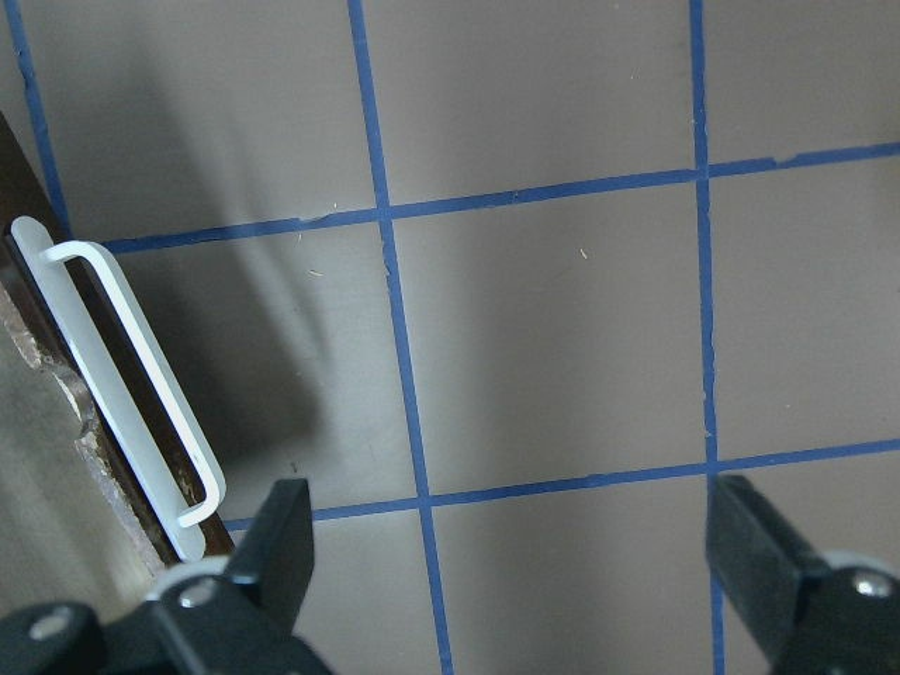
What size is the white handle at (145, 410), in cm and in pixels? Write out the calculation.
True size ~ 16.3 cm
Edge pixels: (62, 243), (200, 520)
Apparent size = sqrt((200 - 62)**2 + (520 - 243)**2) = 309 px
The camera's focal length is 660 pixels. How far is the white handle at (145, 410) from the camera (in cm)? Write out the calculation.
Depth = focal length * true size / apparent size = 660 * 16.3 / 309 = 34.8 cm
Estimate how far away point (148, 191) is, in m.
0.479
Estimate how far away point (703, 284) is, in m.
0.502
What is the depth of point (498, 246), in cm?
49.3
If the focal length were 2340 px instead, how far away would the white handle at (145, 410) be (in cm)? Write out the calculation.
Depth = focal length * true size / apparent size = 2340 * 16.3 / 309 = 123.4 cm
